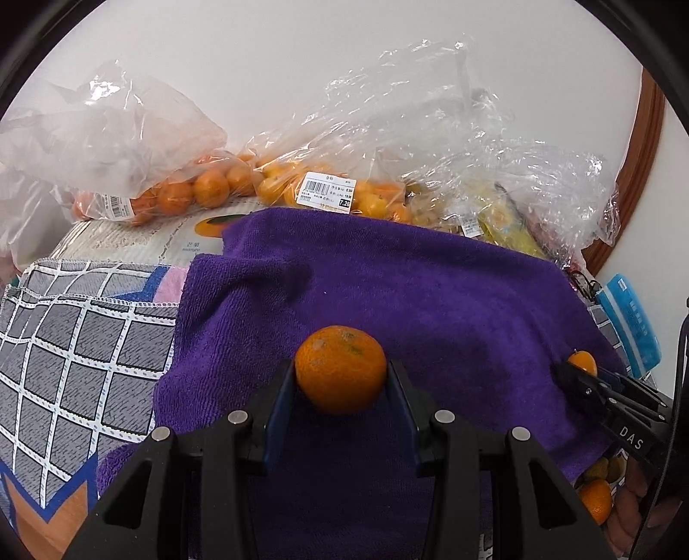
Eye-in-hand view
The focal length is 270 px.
[request] Assess if the spot at pixel 544,217 is at a larger distance from the camera than the spot at pixel 296,237. (yes/no)
[reply] yes
[request] Tell me if the spot at pixel 541,206 is beyond 21 inches from the camera. (yes/no)
[reply] no
[request] how much behind the spot at pixel 206,404 is the spot at pixel 157,291
Use a full sentence.
[reply] Depth-wise, the spot at pixel 157,291 exceeds the spot at pixel 206,404 by 3 inches.
[request] What is the distance between the camera and the spot at pixel 196,229? Use a full sentence.
[reply] The z-distance from the camera to the spot at pixel 196,229 is 8 inches.
[request] How far is the spot at pixel 315,424 from where the picture was taken? Use a full sentence.
[reply] The camera depth at the spot at pixel 315,424 is 5 inches.
